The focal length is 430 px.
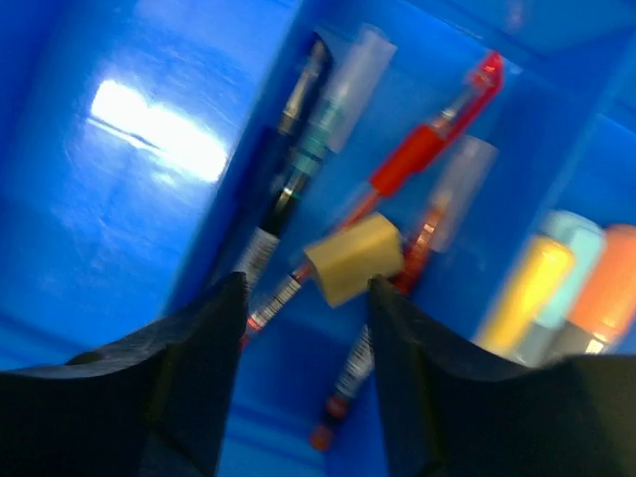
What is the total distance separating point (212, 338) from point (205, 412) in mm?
19

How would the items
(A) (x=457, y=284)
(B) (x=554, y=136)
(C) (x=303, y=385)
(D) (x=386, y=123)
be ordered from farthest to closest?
1. (C) (x=303, y=385)
2. (D) (x=386, y=123)
3. (A) (x=457, y=284)
4. (B) (x=554, y=136)

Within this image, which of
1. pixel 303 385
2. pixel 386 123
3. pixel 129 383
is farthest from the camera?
pixel 303 385

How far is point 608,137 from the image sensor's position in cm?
20.6

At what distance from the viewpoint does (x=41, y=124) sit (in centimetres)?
19.3

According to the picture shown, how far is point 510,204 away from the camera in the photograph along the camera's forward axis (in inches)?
6.61

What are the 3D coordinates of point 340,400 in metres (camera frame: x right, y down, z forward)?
(0.012, 0.086, 0.227)

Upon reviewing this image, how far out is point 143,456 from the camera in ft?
0.246

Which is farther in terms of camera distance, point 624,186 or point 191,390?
point 624,186

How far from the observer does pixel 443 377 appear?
65 millimetres

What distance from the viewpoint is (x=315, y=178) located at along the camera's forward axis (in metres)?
0.205

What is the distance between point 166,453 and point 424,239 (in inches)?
5.90

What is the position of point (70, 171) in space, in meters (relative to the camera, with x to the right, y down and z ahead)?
(-0.116, -0.031, 0.198)

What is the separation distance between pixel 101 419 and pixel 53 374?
10mm

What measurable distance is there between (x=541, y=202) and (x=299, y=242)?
11.0cm

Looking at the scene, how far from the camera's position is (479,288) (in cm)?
16.5

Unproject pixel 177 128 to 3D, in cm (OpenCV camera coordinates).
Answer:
(-6.6, -5.1, 19.8)

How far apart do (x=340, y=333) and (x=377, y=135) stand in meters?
0.103

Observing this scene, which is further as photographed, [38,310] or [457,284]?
[38,310]

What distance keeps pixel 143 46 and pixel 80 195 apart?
75 mm

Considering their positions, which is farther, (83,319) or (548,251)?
(83,319)

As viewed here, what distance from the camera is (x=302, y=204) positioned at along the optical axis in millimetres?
208

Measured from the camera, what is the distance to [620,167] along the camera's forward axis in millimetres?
208
